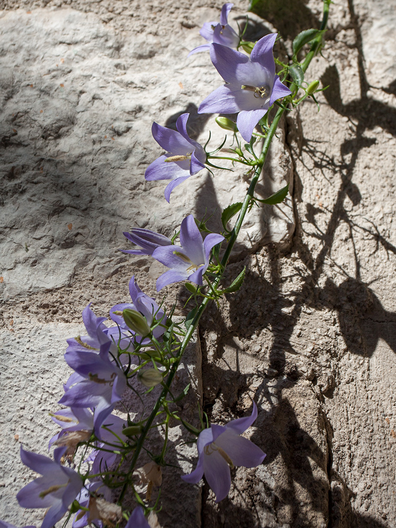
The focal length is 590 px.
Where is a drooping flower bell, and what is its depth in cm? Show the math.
Position in the image: (245, 84)
Edges: (238, 129), (263, 36)
Apparent span = sqrt((263 - 238)**2 + (129 - 36)**2) = 96 px
True span ~ 4.1 cm
Depth = focal length * true span / apparent span = 590 * 4.1 / 96 = 25.2 cm
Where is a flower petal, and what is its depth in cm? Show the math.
Position in the image: (217, 474)
Edges: (209, 447), (223, 498)
Apparent span = sqrt((223 - 209)**2 + (498 - 447)**2) = 53 px
True span ~ 1.9 cm
Depth = focal length * true span / apparent span = 590 * 1.9 / 53 = 21.2 cm
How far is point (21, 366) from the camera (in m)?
0.257
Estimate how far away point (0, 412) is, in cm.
24.9
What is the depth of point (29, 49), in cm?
32.3
